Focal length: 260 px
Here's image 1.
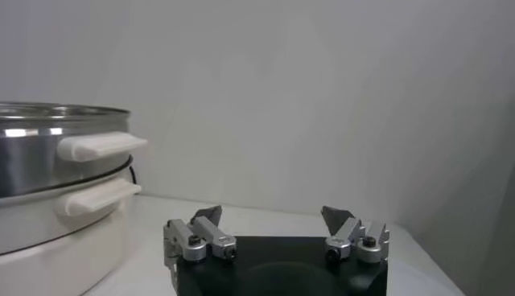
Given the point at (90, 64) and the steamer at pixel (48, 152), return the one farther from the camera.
the point at (90, 64)
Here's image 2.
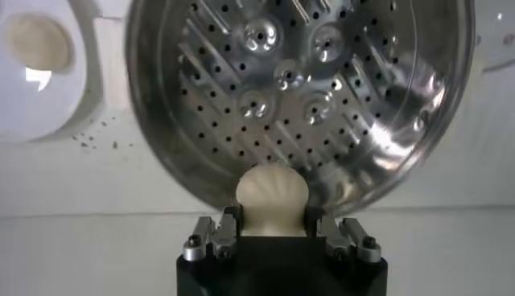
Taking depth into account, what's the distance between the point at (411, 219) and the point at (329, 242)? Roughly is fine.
45 centimeters
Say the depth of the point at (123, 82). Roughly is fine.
39 centimeters
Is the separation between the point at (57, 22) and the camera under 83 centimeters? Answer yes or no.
yes
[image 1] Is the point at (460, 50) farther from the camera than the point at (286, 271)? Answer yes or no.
yes
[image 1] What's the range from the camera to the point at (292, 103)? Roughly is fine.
57 centimeters
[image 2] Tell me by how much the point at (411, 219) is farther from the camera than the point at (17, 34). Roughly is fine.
16 centimeters
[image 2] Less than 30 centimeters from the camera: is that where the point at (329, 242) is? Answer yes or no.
yes
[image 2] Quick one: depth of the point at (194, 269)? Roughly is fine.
13 centimeters
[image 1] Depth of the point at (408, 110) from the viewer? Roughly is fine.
53 centimeters
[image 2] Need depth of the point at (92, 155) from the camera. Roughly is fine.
44 centimeters
